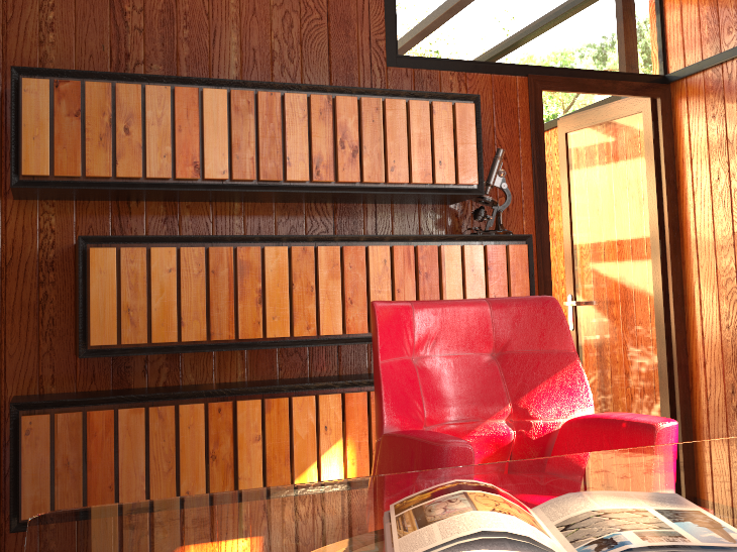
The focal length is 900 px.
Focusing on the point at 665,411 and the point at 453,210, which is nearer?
the point at 453,210

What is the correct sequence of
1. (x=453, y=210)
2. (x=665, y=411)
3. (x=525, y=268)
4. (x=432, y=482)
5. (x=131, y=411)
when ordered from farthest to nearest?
(x=665, y=411) → (x=453, y=210) → (x=525, y=268) → (x=131, y=411) → (x=432, y=482)

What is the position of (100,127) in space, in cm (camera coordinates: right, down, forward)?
(-87, -48, 292)

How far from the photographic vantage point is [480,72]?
3.75 m

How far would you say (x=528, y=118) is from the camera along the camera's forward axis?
3803mm

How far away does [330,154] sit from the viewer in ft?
10.4

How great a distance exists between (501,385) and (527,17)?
6.66ft

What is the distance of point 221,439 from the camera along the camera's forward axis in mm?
2997

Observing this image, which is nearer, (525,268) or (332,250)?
(332,250)

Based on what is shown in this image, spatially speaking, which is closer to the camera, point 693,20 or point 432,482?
point 432,482

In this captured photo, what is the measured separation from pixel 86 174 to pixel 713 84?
2601 mm

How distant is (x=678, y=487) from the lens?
1392 millimetres

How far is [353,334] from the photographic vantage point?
3.19m

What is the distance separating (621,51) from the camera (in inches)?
158

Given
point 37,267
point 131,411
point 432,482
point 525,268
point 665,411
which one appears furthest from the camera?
point 665,411

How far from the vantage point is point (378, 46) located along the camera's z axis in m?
3.59

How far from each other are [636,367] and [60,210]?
266cm

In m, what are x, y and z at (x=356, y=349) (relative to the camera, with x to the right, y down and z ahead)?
(-0.04, 0.28, 3.50)

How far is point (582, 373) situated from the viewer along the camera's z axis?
2374mm

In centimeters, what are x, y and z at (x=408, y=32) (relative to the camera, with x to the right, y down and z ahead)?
(17, -101, 366)

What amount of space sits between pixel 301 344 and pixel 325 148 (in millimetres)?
693

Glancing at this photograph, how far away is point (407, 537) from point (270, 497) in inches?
17.7

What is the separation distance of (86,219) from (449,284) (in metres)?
1.32
